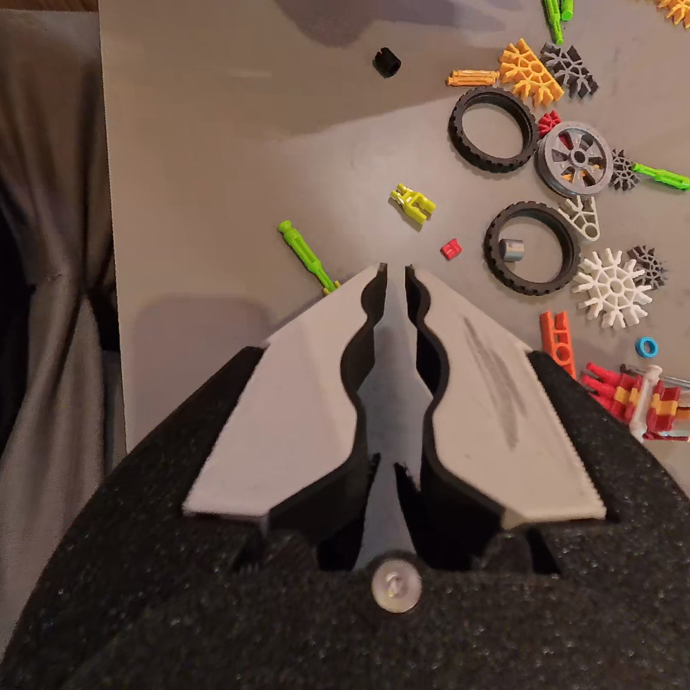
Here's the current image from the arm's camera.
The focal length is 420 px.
The distance from the camera to the grey wheel at column 579, row 159 comes out to 19.1cm.
The distance from the camera to the yellow connector at column 413, row 203 comes out to 18.1cm.
The distance from the camera to point column 343, row 433 comes out to 7.7cm.
The distance from the camera to point column 120, row 240 comes out to 17.2cm.
The distance from the camera to point column 574, row 358 comes out to 17.7cm.
The distance from the camera to point column 553, row 328 comes out to 17.9cm.
